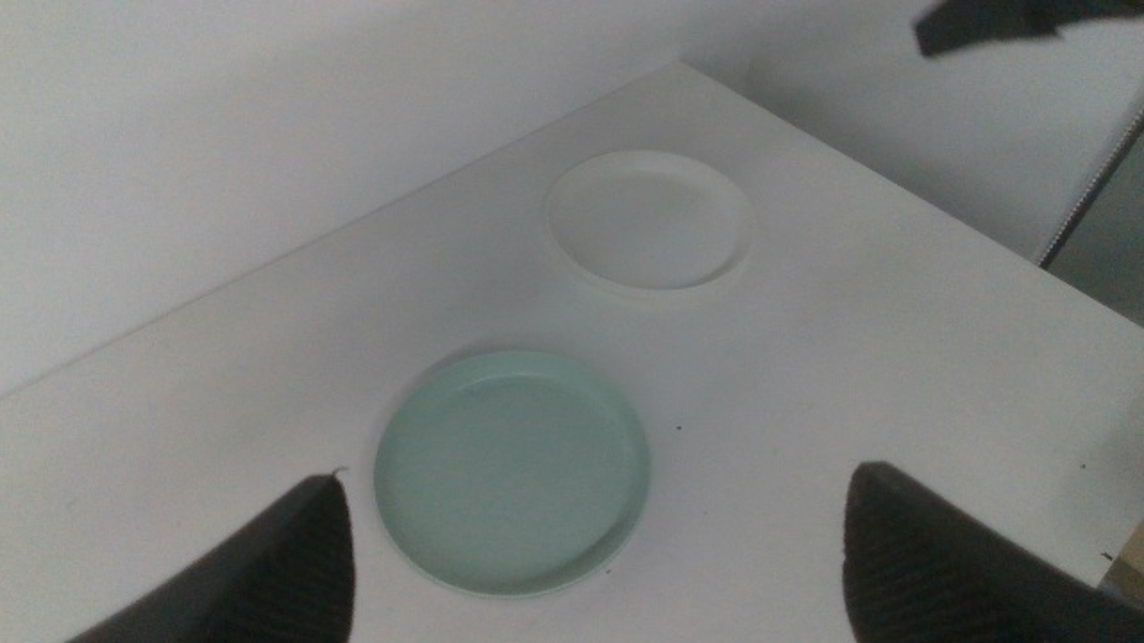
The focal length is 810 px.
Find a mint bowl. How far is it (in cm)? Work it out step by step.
Location: (513, 468)
Opposite edges: (374, 472), (649, 472)
Apparent span = 649 - 374 = 275 px
Actual span ~ 18.8 cm
Distance = focal length * actual span / apparent span = 810 * 18.8 / 275 = 55.4 cm
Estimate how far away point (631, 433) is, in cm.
56.8
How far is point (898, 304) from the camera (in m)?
0.675
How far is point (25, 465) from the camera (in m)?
0.562
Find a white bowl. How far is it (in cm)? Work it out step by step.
Location: (647, 218)
Opposite edges: (546, 219), (749, 219)
Apparent span = 749 - 546 = 203 px
Actual span ~ 18.2 cm
Distance = focal length * actual span / apparent span = 810 * 18.2 / 203 = 72.6 cm
